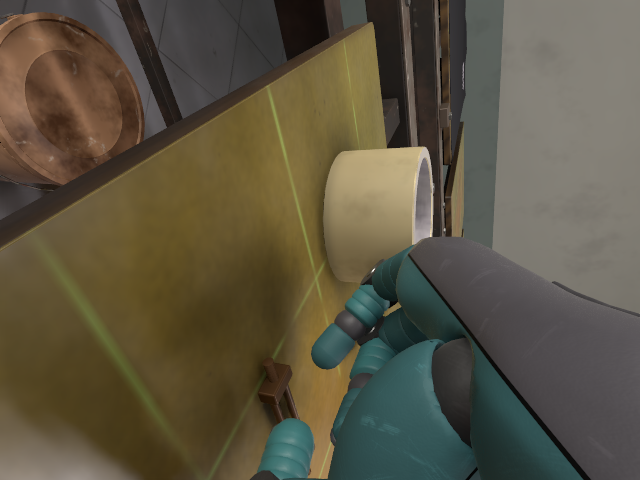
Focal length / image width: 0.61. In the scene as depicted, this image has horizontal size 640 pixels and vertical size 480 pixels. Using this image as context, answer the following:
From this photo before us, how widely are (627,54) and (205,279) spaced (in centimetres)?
234.5

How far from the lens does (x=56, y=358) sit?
0.081 meters

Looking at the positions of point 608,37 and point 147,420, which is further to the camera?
point 608,37

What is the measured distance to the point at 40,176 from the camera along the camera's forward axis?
701 mm

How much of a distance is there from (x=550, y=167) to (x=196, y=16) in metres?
1.905

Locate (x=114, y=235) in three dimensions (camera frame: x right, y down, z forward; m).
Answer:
(-0.048, -0.001, 0.093)

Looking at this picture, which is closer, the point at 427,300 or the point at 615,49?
the point at 427,300

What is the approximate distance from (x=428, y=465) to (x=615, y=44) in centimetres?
233.7

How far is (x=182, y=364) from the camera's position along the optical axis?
0.116m

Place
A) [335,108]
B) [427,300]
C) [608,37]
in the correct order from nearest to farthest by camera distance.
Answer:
[427,300] → [335,108] → [608,37]

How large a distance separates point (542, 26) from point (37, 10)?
1969mm

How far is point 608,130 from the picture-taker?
6.485ft

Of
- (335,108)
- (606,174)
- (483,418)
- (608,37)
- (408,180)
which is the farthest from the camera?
(606,174)

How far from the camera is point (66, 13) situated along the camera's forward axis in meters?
1.057

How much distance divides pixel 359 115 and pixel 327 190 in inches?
3.27

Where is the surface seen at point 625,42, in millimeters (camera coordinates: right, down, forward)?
(1359, -879, 1765)

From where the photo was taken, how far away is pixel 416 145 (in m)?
0.515

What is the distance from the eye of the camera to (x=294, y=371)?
18.6 cm

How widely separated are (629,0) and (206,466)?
233.0 centimetres

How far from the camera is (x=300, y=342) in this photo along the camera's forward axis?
191 mm

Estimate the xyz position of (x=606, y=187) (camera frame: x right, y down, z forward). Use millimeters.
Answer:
(1537, -282, 2128)

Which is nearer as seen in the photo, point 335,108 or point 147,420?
point 147,420

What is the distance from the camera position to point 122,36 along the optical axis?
4.003 feet
